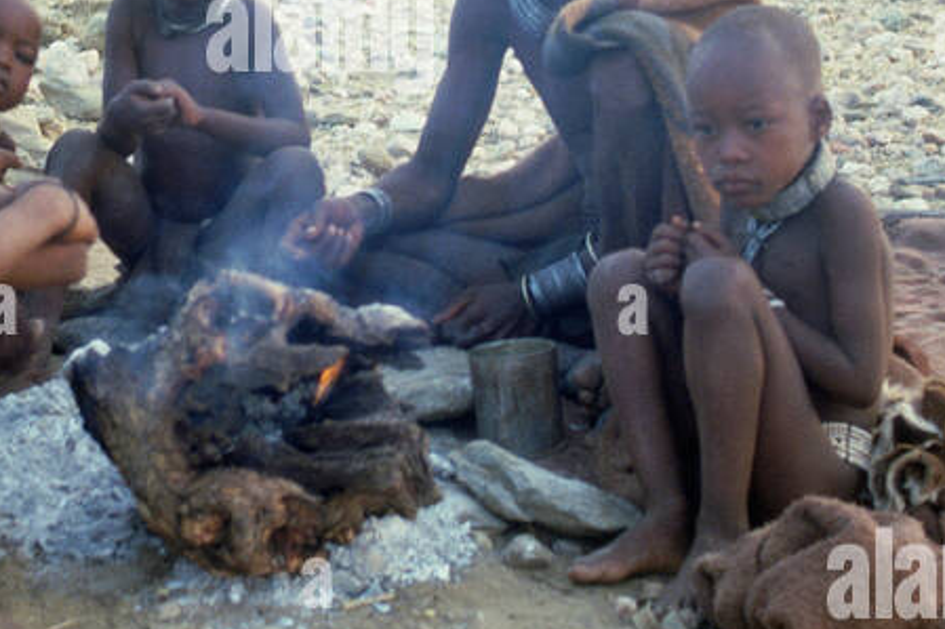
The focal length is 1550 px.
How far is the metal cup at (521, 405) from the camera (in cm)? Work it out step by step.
Edges: (527, 337), (527, 459)
Physical size ≈ 29.1 cm
Size in the image = 459 − 337 = 122 px
Distance = focal length × physical size / size in the image = 1550 × 29.1 / 122 = 369.7 cm
